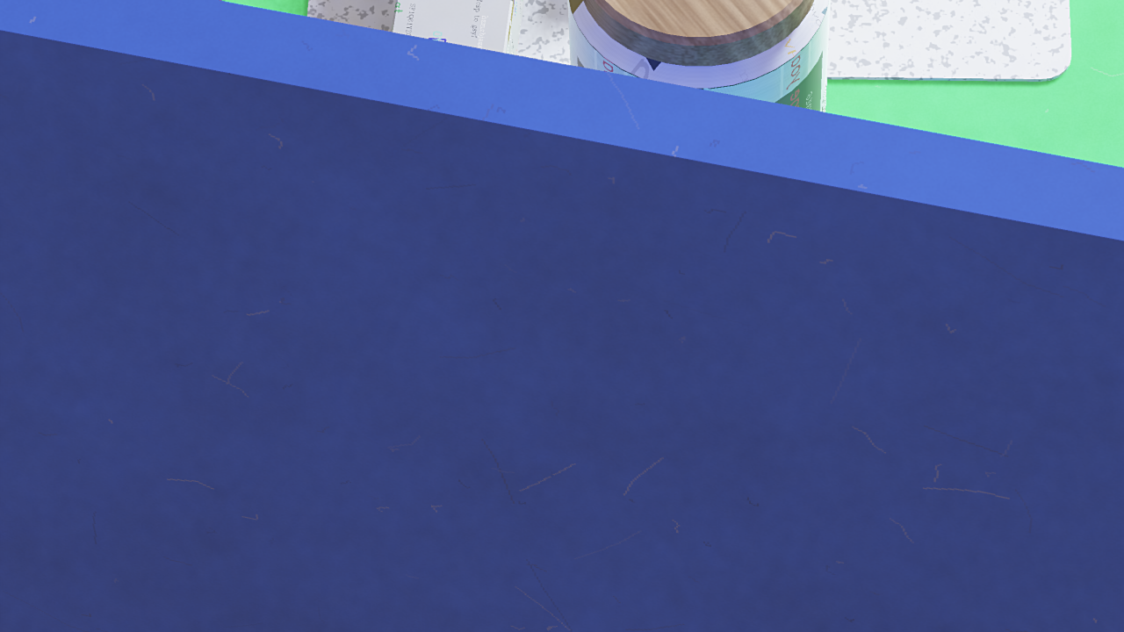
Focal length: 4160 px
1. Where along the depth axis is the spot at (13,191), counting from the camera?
roughly 102.7 centimeters
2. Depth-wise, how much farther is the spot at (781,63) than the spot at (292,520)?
roughly 22.5 centimeters
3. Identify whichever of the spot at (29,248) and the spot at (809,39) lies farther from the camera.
the spot at (809,39)
